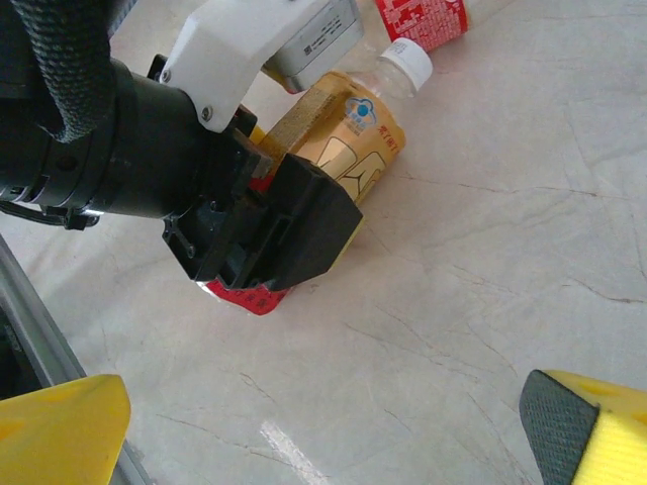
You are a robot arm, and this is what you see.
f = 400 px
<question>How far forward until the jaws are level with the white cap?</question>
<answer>183 mm.</answer>
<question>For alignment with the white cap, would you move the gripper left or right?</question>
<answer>Right.</answer>
